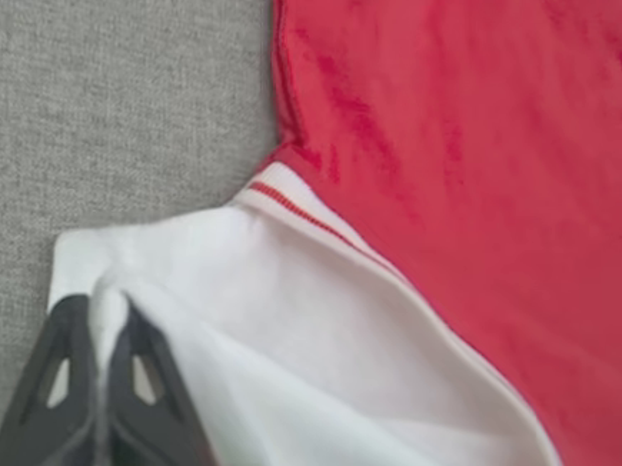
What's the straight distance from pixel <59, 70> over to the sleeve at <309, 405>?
About 9.9 cm.
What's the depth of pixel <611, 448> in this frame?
About 23.7 cm.
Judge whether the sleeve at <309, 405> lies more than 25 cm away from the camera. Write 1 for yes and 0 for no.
0
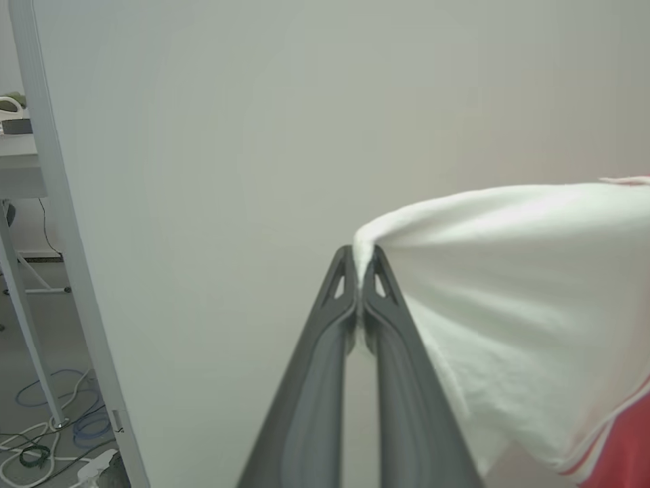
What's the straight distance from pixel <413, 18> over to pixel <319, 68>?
About 8.5 cm.
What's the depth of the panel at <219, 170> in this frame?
About 30.8 cm.
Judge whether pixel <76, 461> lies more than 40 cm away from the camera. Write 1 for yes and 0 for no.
1
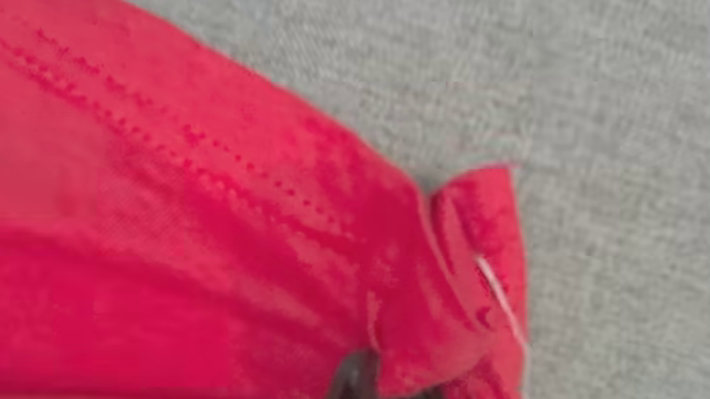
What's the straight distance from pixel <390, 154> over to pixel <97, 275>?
About 4.9 cm.
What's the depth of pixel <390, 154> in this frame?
About 10.2 cm.
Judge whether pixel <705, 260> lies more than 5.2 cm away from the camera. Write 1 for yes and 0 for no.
1
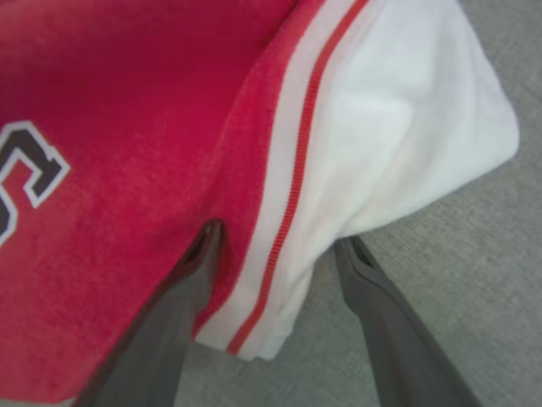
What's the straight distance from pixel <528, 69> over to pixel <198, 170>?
About 11.9 cm.
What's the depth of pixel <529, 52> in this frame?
About 9.3 cm.
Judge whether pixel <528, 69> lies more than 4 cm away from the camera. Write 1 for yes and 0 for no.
1
